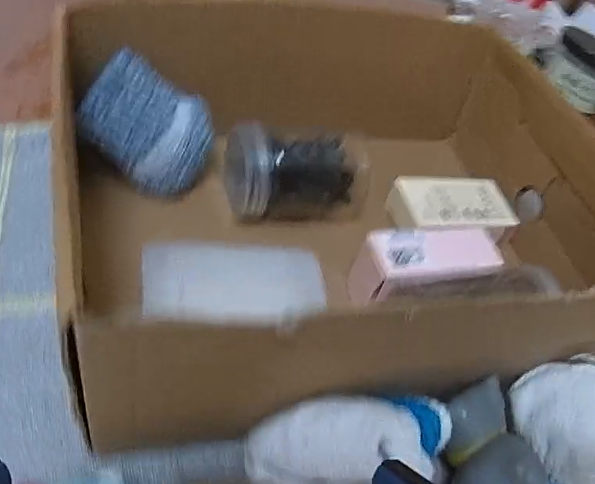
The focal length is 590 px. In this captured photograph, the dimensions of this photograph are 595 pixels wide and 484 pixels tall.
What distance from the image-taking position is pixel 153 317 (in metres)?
0.16

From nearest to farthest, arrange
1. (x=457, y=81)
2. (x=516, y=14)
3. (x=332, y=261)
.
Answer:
(x=332, y=261)
(x=457, y=81)
(x=516, y=14)

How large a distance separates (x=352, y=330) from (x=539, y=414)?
129mm

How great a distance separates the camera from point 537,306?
0.673 ft

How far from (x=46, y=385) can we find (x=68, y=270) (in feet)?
0.37

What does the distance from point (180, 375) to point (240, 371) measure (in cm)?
1.9

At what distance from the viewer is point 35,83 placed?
40.6cm

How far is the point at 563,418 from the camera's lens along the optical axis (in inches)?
9.43

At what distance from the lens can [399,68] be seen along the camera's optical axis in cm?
38.2

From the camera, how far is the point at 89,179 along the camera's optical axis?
33.6 centimetres

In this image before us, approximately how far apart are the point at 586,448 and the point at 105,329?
0.695ft

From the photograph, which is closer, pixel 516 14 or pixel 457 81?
pixel 457 81

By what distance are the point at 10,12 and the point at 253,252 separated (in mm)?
397

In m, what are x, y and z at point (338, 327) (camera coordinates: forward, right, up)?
(0.178, 0.013, -0.026)

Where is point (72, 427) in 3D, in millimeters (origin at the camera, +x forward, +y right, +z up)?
(234, -98, -81)

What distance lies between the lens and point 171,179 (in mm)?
324

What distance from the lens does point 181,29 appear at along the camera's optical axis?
1.034 ft

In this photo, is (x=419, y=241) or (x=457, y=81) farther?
(x=457, y=81)

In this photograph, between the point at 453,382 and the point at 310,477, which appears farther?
the point at 453,382

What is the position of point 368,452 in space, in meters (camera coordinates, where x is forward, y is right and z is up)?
(0.187, 0.025, -0.069)

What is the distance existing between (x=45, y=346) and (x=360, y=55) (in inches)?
10.19

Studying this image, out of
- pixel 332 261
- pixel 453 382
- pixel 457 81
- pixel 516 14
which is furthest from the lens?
pixel 516 14

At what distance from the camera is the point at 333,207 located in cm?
34.9
